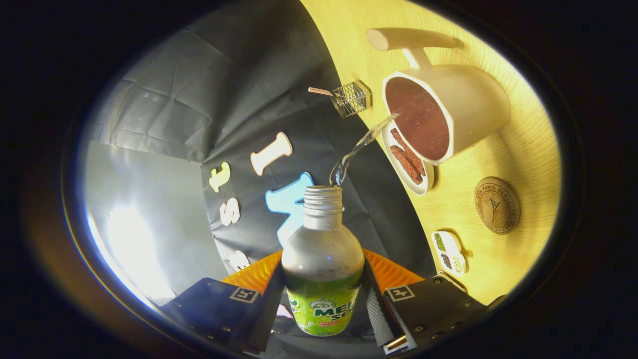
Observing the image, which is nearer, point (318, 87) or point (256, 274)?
point (256, 274)

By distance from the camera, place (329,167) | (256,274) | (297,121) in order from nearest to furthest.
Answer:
(256,274)
(329,167)
(297,121)

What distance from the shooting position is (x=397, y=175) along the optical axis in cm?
58.6

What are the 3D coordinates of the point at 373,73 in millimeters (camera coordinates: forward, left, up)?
(272, -112, 292)

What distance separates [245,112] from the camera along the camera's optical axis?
80.6 cm

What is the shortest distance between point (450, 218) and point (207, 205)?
1456 mm

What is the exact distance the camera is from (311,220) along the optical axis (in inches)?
4.21

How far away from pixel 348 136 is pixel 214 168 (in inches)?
40.97

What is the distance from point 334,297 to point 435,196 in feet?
1.045

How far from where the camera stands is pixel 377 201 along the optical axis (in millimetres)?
602

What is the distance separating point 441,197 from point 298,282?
0.317m

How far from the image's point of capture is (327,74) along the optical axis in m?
0.664

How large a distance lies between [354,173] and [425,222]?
0.350 m

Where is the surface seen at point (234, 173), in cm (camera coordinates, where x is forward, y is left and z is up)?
(95.0, 58.2, 9.0)

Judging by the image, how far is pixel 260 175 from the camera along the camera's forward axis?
84.7 cm

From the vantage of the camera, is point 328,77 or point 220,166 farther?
point 220,166

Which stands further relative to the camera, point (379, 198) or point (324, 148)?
point (324, 148)

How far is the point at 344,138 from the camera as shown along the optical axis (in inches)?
27.04

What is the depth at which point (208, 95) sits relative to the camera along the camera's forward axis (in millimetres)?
584

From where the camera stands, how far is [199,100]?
583 millimetres

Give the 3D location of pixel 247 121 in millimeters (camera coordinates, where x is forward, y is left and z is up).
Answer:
(883, 479, 468)

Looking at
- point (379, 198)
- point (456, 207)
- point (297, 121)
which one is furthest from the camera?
point (297, 121)

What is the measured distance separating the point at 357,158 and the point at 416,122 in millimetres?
557
